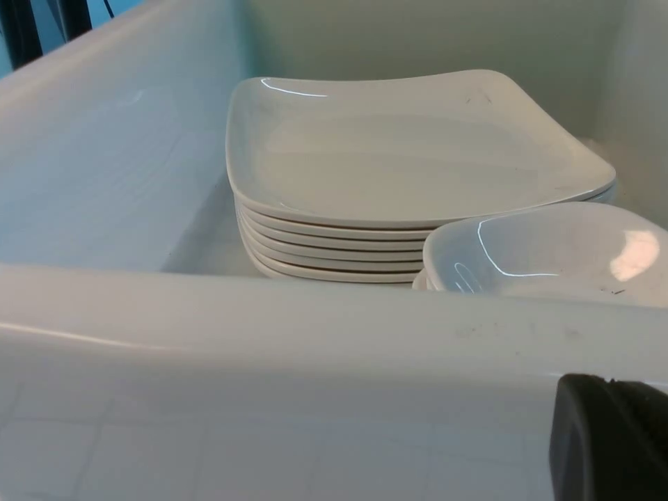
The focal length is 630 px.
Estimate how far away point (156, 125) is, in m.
0.41
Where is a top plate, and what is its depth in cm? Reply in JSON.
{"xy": [422, 152], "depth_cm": 45.6}
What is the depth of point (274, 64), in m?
0.59
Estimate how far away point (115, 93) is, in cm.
35.4
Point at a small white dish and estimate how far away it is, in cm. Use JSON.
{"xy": [563, 251], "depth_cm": 31.4}
